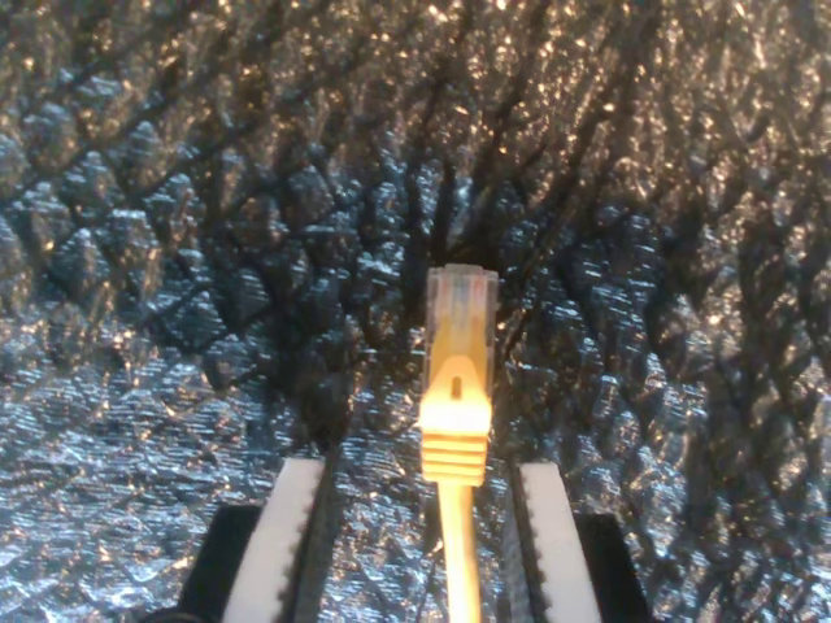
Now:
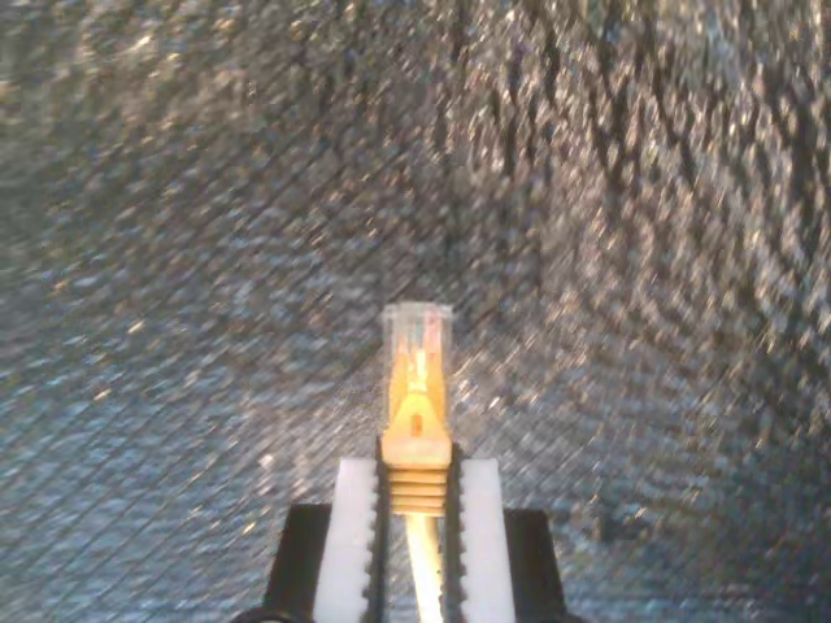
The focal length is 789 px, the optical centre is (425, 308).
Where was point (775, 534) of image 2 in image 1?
out of view
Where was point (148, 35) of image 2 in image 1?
out of view
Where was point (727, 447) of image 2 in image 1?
out of view
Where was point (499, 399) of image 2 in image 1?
out of view
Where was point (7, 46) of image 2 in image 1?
out of view
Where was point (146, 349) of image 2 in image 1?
out of view
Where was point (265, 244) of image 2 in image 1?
out of view
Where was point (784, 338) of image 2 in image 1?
out of view
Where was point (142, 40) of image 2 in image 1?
out of view
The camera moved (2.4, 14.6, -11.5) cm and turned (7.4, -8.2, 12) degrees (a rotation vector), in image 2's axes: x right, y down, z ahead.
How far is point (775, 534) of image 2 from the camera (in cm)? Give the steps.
Same point in image 1: out of view, so can't triangulate
Depth by eye ~ 30.2 cm
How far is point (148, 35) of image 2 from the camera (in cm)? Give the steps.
Same point in image 1: out of view, so can't triangulate
Depth by eye ~ 25.4 cm
